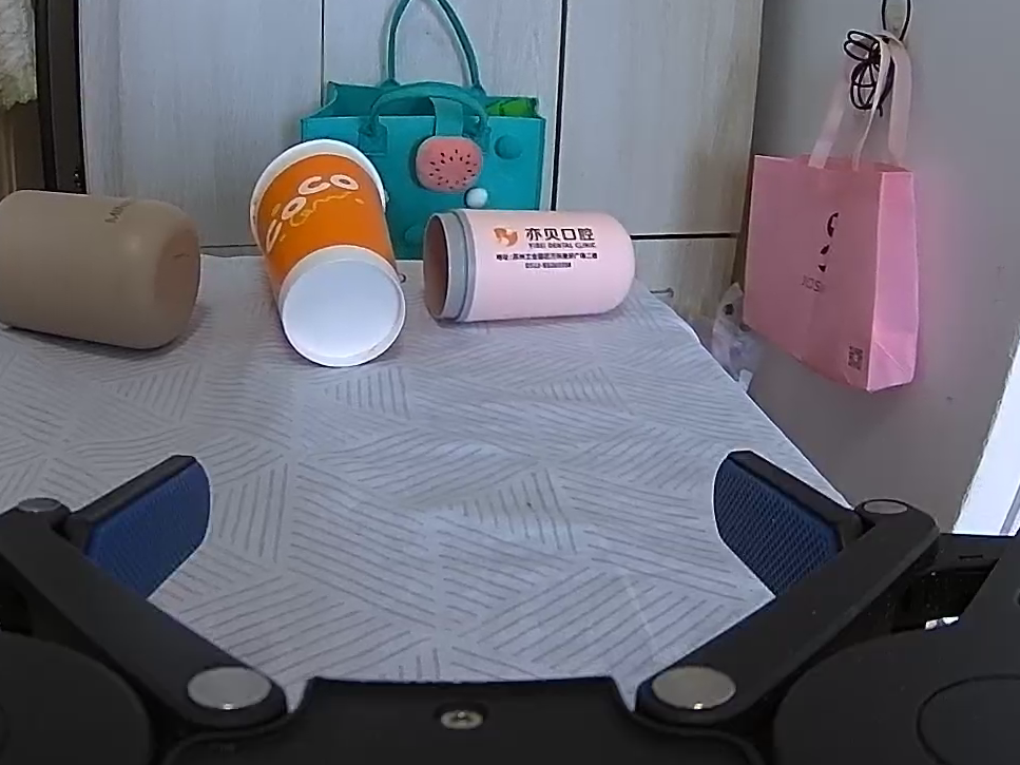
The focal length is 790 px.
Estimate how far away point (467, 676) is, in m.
0.203
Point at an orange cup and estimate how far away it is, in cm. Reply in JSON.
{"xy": [318, 203], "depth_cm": 40.7}
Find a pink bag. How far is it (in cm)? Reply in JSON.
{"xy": [832, 227], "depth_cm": 92.2}
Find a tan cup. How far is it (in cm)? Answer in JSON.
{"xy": [107, 269], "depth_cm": 35.2}
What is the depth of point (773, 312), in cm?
105.7
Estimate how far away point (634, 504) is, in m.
0.287
